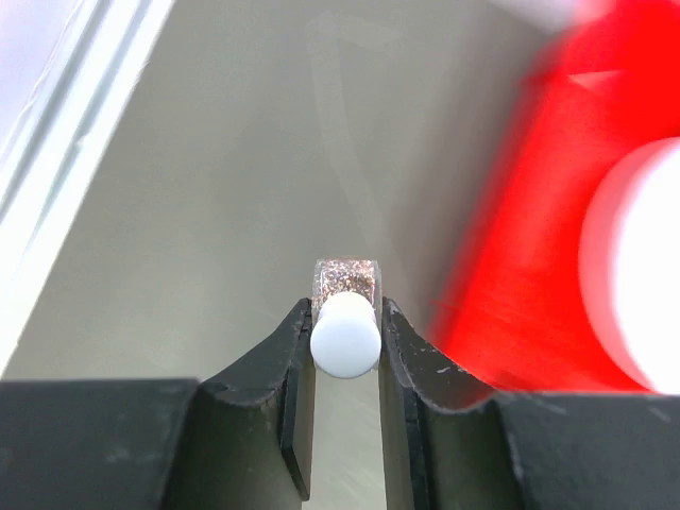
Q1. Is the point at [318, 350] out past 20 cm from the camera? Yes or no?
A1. no

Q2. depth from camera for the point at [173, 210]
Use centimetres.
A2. 27.0 cm

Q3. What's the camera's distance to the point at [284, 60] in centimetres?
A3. 28.7 cm

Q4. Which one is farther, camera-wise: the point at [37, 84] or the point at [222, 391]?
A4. the point at [37, 84]

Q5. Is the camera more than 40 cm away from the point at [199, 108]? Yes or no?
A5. no

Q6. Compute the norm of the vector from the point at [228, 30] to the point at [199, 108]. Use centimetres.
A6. 5.9 cm

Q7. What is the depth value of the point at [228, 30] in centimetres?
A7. 28.1 cm

